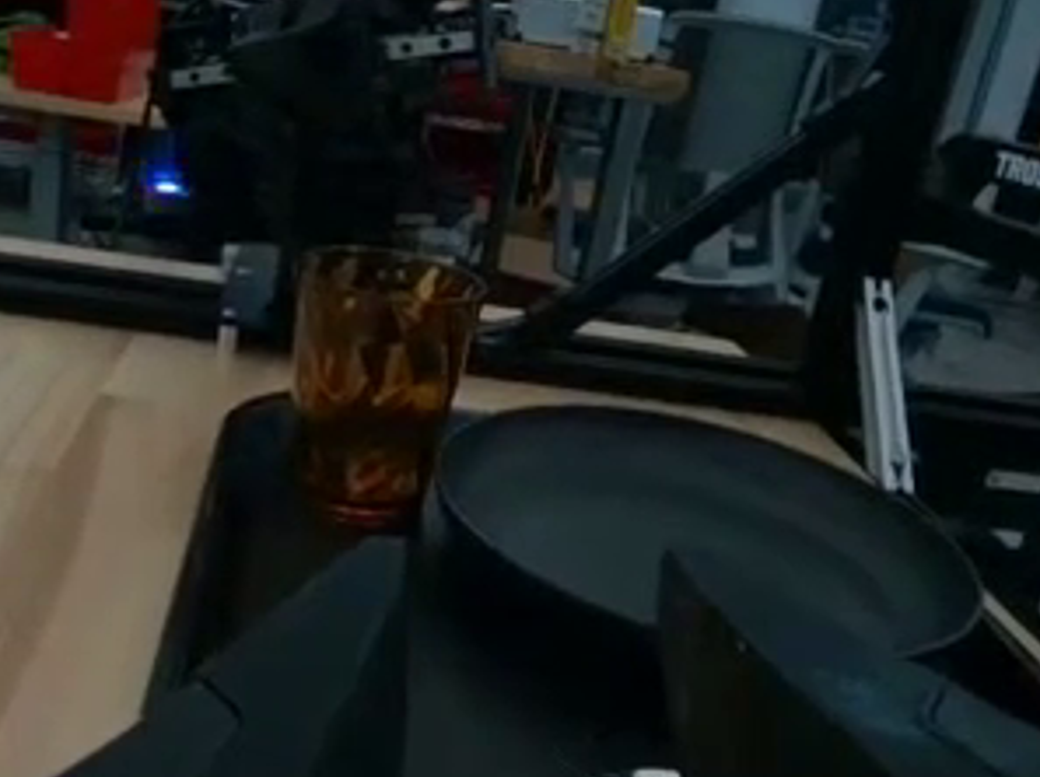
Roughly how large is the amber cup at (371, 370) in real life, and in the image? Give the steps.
Physical size ≈ 12.7 cm
Opposite edges: (339, 518), (398, 252)
Size in pixels = √((398 − 339)² + (518 − 252)²) = 272 px
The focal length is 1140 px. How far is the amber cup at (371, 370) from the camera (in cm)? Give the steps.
Depth = focal length × physical size ÷ size in pixels = 1140 × 12.7 ÷ 272 = 53.2 cm
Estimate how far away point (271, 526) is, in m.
0.52
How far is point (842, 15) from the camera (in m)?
4.77
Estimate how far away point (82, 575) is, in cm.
45.5
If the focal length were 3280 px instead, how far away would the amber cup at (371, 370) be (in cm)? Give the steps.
Depth = focal length × physical size ÷ size in pixels = 3280 × 12.7 ÷ 272 = 153.1 cm
